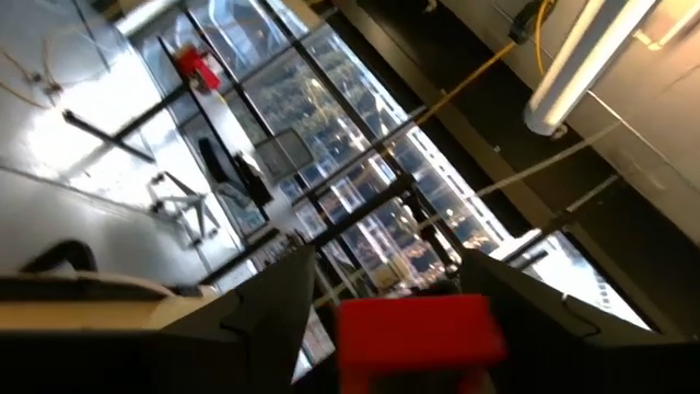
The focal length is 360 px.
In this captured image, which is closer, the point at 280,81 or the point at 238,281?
the point at 238,281

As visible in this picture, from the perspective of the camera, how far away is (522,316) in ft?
0.238

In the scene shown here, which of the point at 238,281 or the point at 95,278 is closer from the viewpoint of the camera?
the point at 95,278

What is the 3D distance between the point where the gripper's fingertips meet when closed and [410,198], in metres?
1.035

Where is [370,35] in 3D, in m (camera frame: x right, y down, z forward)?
(0.175, -1.712, 3.659)

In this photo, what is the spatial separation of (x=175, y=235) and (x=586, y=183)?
3.333 meters

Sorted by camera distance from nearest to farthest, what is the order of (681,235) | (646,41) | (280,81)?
1. (646,41)
2. (681,235)
3. (280,81)

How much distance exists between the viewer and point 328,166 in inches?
140.57

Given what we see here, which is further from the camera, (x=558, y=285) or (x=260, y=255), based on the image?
(x=558, y=285)

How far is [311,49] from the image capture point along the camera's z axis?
3.918m

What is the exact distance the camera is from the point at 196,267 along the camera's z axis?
2501 mm

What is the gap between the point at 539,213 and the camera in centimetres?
302.2

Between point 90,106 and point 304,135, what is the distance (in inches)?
71.66

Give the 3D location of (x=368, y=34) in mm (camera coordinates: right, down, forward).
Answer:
(153, -1728, 3670)

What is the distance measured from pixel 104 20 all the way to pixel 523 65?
4.382 m

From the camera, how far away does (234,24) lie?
4170 millimetres

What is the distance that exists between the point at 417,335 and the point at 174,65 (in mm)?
2563

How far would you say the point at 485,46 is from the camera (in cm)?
338.9

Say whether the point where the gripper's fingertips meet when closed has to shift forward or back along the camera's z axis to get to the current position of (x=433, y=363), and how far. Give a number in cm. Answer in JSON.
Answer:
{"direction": "back", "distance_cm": 3.4}

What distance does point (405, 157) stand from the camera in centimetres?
345.9

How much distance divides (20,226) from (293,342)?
1943 mm

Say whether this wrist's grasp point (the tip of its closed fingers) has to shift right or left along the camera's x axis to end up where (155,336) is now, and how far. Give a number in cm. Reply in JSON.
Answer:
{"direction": "left", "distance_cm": 3.1}

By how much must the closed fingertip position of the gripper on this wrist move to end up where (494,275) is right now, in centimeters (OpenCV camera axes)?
(2.4, -0.1, -2.5)

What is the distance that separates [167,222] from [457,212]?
7.899 feet

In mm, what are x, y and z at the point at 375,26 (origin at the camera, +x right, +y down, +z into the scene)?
(233, -1807, 3665)

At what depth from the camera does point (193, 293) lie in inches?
24.71

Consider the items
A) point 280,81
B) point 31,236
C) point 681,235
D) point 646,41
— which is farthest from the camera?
point 280,81
